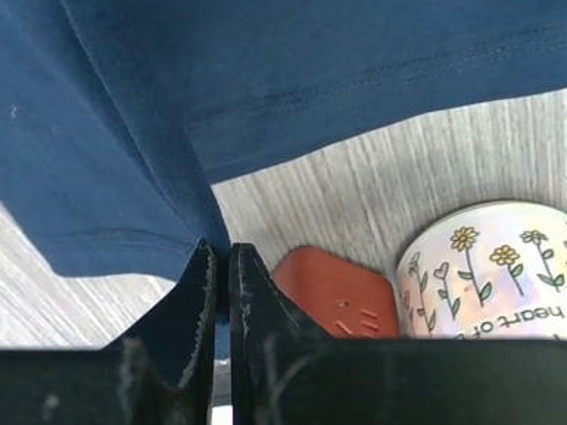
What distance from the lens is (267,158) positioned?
22.1 centimetres

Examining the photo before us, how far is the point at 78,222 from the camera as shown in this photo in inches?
9.95

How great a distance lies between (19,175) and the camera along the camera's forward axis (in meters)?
0.233

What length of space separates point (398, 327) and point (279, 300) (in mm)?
178

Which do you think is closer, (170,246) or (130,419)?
(130,419)

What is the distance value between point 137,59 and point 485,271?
154 mm

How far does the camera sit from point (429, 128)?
0.231 m

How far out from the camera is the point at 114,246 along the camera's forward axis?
263 mm

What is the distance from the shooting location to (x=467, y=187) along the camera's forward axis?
10.03 inches

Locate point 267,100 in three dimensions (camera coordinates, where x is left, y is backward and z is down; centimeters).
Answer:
(0.6, -20.7, -4.0)

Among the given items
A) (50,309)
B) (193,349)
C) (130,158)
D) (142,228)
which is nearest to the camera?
(193,349)

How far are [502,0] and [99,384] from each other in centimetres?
19.4

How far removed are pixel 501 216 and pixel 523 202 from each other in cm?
1.5

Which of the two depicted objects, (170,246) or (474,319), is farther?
(170,246)

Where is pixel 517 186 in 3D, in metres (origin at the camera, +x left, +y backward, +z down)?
(-0.100, -0.255, -0.012)

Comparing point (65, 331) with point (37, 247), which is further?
point (65, 331)

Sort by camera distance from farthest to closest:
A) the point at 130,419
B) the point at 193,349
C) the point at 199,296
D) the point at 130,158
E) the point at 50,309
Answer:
1. the point at 50,309
2. the point at 130,158
3. the point at 199,296
4. the point at 193,349
5. the point at 130,419

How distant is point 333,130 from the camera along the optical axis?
213 millimetres

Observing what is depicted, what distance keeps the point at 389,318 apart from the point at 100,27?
17.5cm

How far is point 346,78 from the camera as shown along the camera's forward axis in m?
0.203

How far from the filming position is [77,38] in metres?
0.186

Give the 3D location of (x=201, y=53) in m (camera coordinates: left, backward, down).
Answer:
(0.028, -0.195, -0.055)

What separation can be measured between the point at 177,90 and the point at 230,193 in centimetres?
6.2
